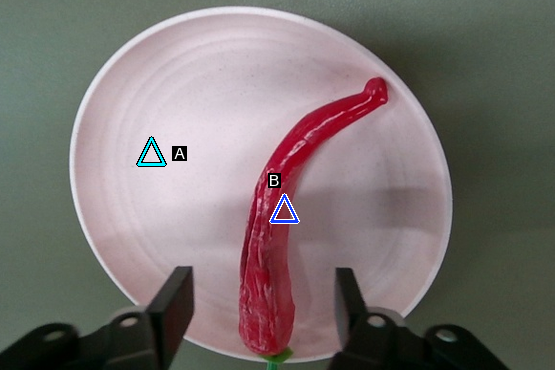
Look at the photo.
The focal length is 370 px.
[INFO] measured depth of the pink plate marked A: 20.0 centimetres
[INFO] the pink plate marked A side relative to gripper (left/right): Left
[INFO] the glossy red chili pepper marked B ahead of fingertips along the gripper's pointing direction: 2.9 centimetres
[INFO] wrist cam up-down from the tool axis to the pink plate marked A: Up by 5.5 centimetres
